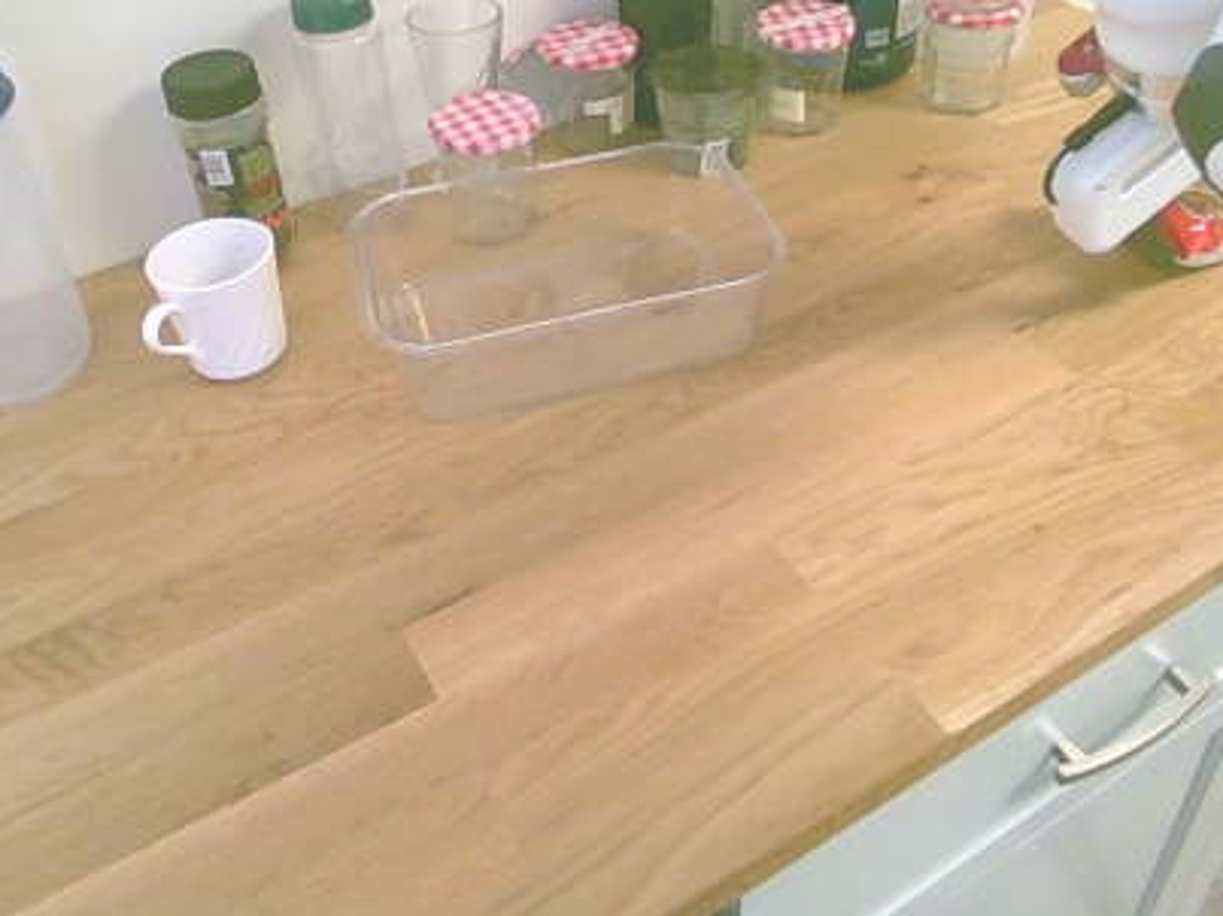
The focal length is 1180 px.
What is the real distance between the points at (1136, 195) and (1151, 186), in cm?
1.0
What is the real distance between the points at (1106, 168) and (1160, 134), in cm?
3.5
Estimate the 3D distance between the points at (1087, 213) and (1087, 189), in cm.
1.9
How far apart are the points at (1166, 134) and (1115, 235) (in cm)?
6.9
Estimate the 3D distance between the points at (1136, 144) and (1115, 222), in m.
0.056
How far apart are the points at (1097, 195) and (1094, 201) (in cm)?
0.4
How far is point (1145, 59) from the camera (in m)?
0.603
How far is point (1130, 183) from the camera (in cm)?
67.3
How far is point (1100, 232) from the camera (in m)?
0.686
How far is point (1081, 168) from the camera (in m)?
0.659
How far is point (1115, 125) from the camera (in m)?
0.650
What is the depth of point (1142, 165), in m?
0.666
